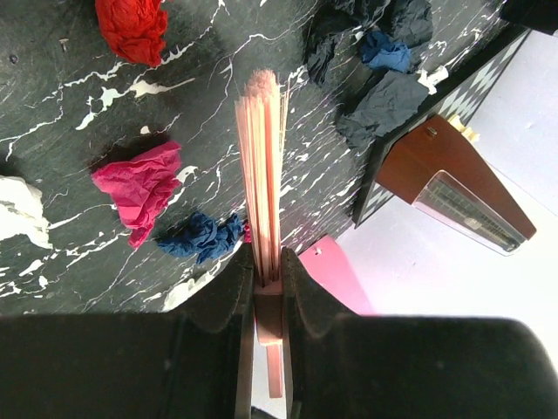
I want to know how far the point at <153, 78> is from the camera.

16.8 centimetres

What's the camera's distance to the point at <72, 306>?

26.7 centimetres

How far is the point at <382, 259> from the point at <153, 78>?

69.7 centimetres

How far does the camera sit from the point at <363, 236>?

79.0 centimetres

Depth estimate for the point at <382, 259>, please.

77.0 centimetres

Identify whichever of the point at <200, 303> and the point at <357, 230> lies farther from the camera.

the point at <357, 230>

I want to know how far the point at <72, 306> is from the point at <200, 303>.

23.7 centimetres

